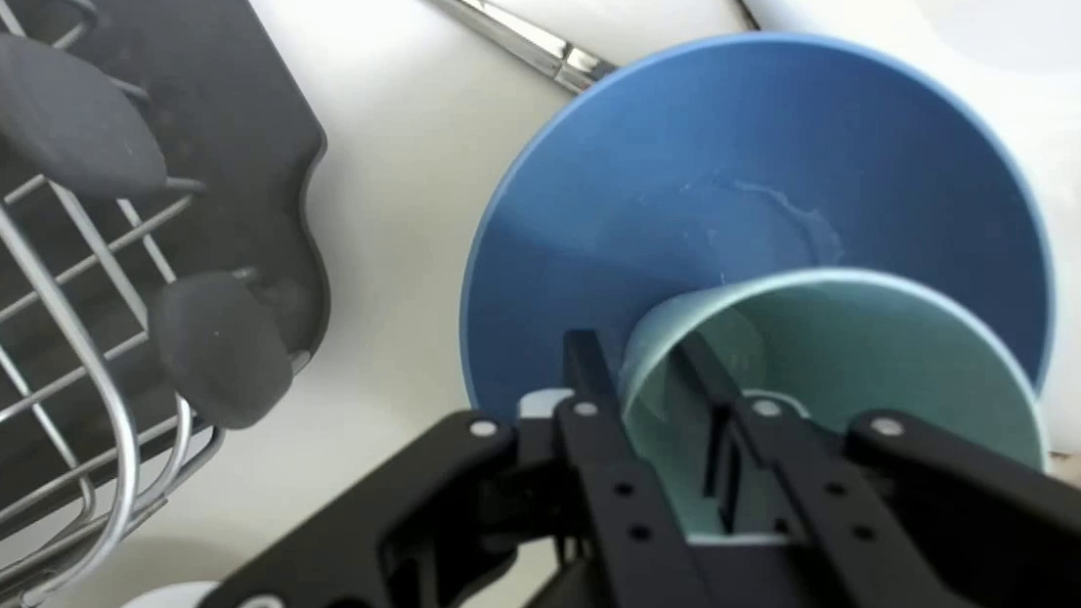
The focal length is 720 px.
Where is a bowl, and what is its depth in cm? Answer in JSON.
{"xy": [549, 263], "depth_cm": 25.0}
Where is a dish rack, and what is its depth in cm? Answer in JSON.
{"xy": [52, 283], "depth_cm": 17.7}
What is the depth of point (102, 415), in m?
0.272
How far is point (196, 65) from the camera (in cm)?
25.9
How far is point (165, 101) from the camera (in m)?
0.258
